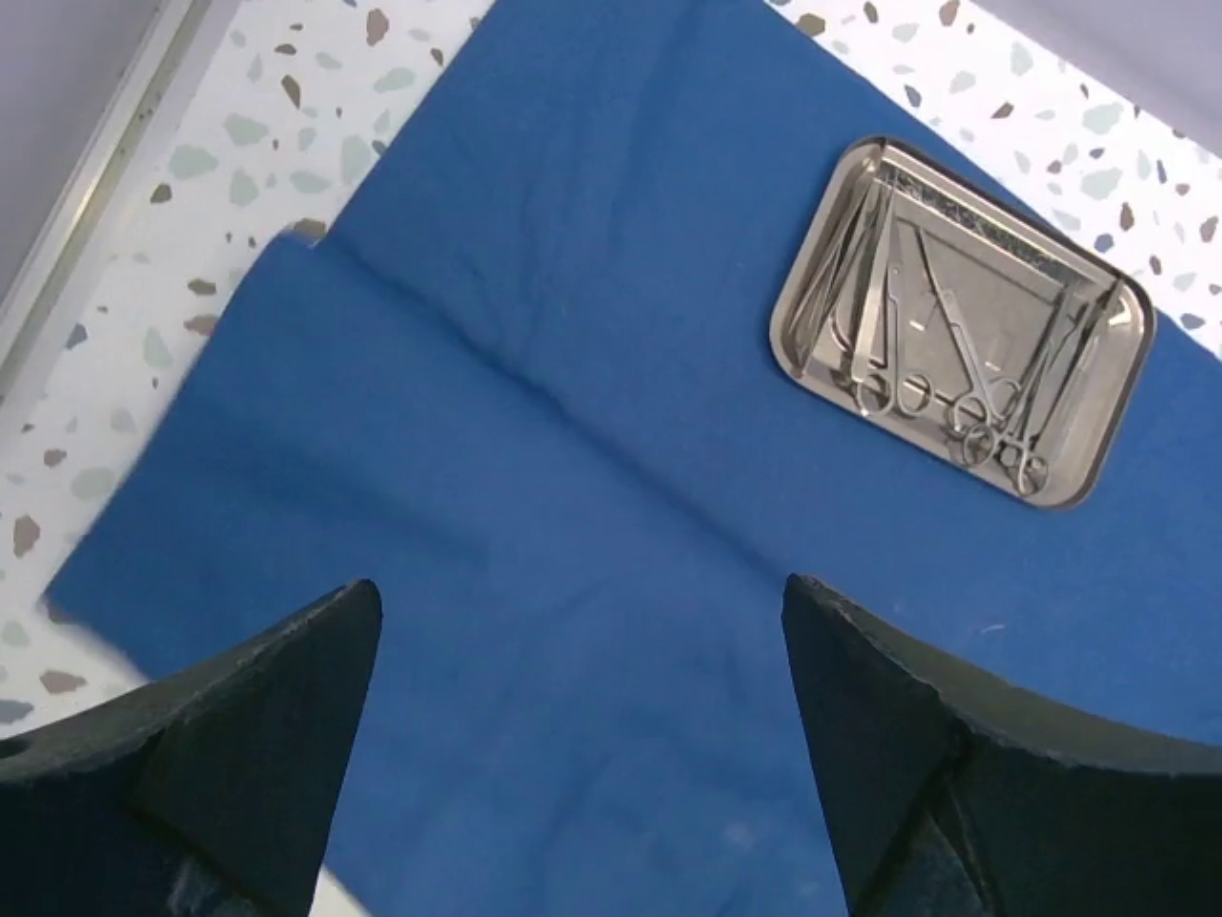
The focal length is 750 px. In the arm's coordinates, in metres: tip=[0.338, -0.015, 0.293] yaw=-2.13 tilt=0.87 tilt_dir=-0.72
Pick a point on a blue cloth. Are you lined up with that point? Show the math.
Blue cloth: pixel (510, 405)
Spot straight below the gripper: (512, 515)
Offset right in the image ~ -0.002 m
Offset up in the image ~ 0.061 m
Image right, in the arm's axes = (cos(yaw), sin(yaw)) = (cos(-2.13), sin(-2.13)) = (-0.531, -0.848)
Image up, in the arm's axes = (-sin(yaw), cos(yaw)) = (0.848, -0.531)
Move = offset right * image right + offset up * image up = -0.002 * (-0.531, -0.848) + 0.061 * (0.848, -0.531) = (0.053, -0.031) m
Goal = tip + move = (0.338, -0.015) + (0.053, -0.031) = (0.391, -0.046) m
Length of the move = sqrt(0.053**2 + (-0.031)**2) = 0.061 m
Lined up (within 0.02 m)? 0.061 >= 0.02, so no
